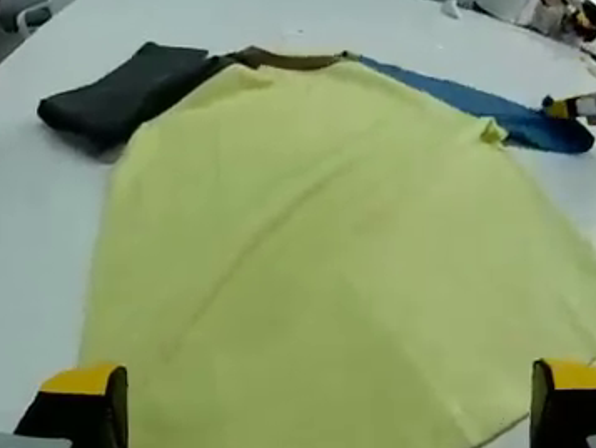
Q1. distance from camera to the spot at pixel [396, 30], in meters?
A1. 0.565 meters.

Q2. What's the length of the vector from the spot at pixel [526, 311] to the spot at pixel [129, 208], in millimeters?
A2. 250 millimeters.

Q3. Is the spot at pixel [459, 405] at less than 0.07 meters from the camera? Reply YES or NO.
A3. NO.

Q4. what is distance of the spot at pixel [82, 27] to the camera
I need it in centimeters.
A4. 46.2 centimeters.

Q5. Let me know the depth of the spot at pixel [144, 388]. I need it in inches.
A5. 5.2 inches.

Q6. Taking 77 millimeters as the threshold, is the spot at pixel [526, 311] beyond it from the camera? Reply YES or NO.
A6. YES.

